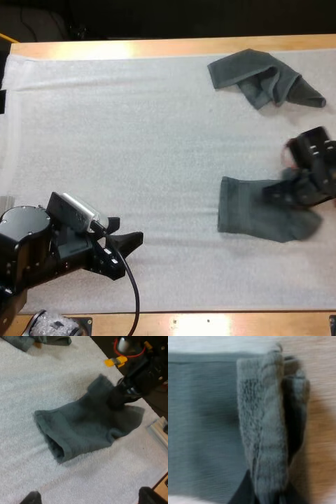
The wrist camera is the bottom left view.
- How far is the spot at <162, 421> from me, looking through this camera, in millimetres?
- 638 millimetres
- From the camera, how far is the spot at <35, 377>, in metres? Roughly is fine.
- 0.50 metres
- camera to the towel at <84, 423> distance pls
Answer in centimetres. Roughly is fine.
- 50 centimetres
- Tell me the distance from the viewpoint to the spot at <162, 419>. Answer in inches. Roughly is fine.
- 25 inches
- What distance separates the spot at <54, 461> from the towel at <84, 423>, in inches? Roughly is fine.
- 5 inches
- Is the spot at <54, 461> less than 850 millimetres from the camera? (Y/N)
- Y
